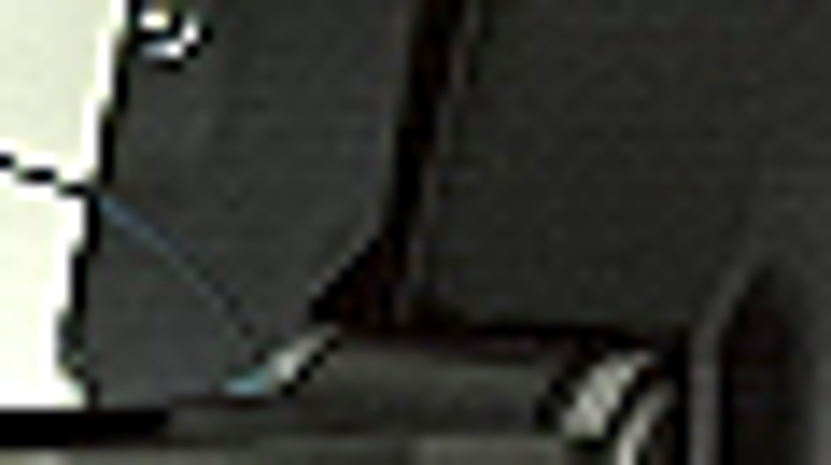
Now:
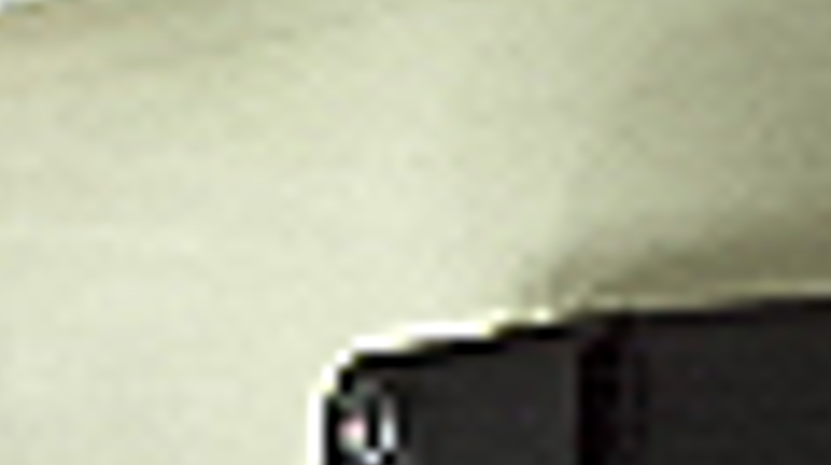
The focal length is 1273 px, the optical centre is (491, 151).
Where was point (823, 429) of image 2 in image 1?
out of view
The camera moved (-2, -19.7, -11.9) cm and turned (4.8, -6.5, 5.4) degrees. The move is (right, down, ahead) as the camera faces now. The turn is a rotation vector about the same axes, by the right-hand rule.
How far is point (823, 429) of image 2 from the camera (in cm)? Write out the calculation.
Match in image 1: out of view, so can't triangulate
Estimated depth ≈ 73.1 cm
